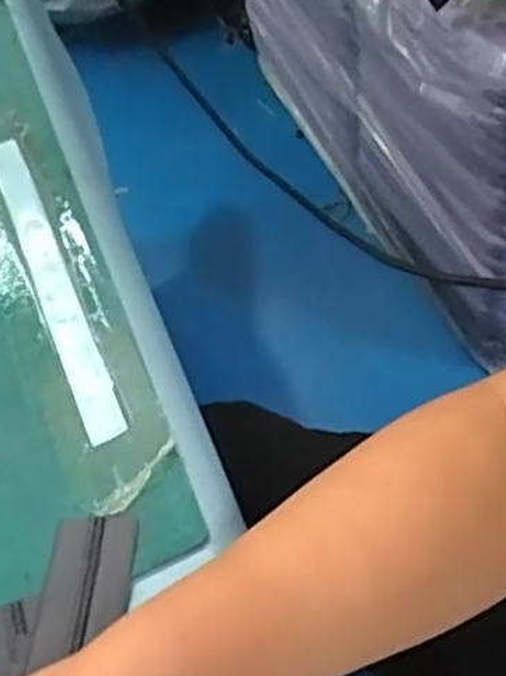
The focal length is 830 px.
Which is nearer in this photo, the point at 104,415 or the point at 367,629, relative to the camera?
the point at 367,629

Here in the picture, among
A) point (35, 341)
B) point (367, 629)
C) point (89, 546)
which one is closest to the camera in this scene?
point (367, 629)

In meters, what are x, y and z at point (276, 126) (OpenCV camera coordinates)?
(0.046, -0.371, 1.456)

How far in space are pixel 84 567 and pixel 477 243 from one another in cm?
77.5

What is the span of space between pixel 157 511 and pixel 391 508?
128mm

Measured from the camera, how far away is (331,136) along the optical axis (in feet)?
4.30

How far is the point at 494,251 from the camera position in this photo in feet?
3.36

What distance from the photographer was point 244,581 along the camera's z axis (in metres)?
0.32

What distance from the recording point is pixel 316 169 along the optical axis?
1.42 metres

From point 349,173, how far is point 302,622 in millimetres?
1071

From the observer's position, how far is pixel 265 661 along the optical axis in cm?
32.4

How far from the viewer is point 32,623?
1.294 feet

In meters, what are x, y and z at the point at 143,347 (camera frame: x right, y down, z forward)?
(-0.056, 0.005, 0.460)

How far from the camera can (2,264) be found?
0.49 m

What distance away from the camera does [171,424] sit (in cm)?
43.1

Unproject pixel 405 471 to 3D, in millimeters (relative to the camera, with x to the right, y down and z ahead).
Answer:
(64, 55, 338)

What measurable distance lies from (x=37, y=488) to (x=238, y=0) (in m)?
1.26

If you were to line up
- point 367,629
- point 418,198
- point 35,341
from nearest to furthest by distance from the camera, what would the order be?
point 367,629, point 35,341, point 418,198

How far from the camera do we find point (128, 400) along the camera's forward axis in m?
0.44

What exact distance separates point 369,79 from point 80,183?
0.68m

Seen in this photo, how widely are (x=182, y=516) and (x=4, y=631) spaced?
0.09 metres
